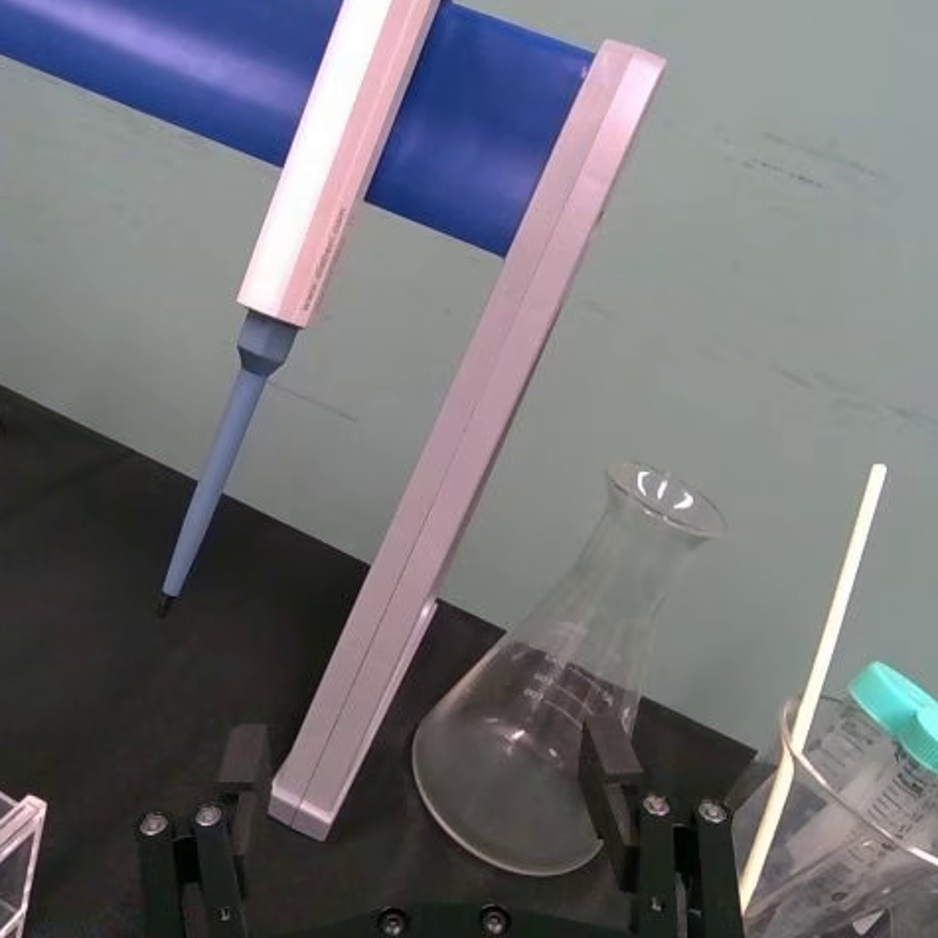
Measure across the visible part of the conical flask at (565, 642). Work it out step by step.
Physical size ≈ 15.5 cm
Opposite edges: (481, 858), (635, 464)
Size in pixels = √((635 − 481)² + (858 − 464)²) = 423 px
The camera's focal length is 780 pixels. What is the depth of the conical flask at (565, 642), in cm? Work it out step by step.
Depth = focal length × physical size / size in pixels = 780 × 15.5 / 423 = 28.6 cm
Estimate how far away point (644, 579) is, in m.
0.26
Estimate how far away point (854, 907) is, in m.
0.25
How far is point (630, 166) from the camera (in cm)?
56.6
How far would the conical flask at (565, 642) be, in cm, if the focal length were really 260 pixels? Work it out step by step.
Depth = focal length × physical size / size in pixels = 260 × 15.5 / 423 = 9.5 cm
